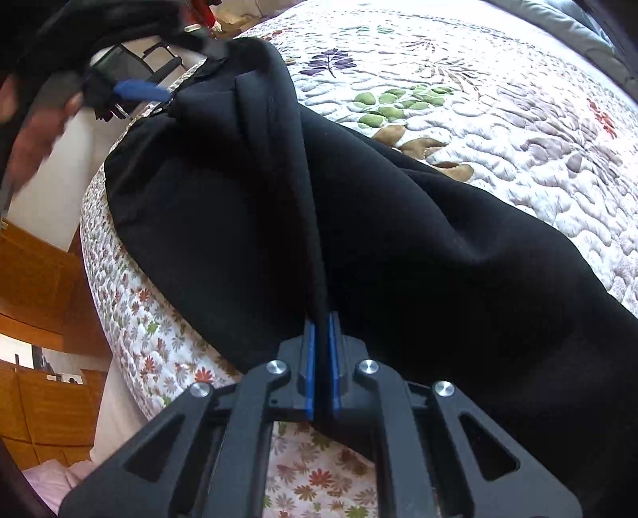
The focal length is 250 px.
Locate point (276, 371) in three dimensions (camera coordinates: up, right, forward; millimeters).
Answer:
(-36, -15, 74)

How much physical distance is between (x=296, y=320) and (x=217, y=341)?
53 millimetres

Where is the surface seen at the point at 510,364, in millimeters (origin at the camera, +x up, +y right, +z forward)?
(-49, 90, 83)

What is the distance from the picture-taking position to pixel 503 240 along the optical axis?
3.64 inches

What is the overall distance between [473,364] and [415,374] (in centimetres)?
2.9

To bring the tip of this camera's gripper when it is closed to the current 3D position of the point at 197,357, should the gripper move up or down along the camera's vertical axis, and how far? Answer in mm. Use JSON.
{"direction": "down", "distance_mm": 28}

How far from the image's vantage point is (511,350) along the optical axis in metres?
0.084

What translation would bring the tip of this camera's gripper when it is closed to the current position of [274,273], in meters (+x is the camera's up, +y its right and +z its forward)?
(0.030, -0.027, 0.003)

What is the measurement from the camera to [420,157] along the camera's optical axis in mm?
142

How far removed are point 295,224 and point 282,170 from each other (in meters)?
0.036

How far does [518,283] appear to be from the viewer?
0.282 feet

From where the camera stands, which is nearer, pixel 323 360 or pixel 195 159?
pixel 323 360

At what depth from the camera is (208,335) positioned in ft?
0.440

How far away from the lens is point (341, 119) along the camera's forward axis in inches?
6.86

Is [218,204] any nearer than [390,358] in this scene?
No

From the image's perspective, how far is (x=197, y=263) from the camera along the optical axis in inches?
5.93

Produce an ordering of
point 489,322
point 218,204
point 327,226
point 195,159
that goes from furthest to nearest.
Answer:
point 195,159 > point 218,204 > point 327,226 > point 489,322

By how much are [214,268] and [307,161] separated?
0.087 meters

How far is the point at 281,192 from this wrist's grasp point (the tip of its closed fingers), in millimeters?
79

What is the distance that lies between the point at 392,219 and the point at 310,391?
8.3 centimetres

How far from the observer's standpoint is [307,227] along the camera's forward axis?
4.75 inches

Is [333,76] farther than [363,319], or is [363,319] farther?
[333,76]

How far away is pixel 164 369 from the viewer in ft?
0.472

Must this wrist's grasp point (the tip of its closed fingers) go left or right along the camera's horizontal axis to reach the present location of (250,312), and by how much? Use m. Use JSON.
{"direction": "left", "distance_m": 0.041}

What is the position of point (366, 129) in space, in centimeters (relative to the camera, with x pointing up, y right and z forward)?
(10.0, 3.4, 16.3)

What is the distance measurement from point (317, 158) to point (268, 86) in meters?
0.106

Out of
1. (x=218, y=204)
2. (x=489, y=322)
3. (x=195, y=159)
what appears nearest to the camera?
(x=489, y=322)
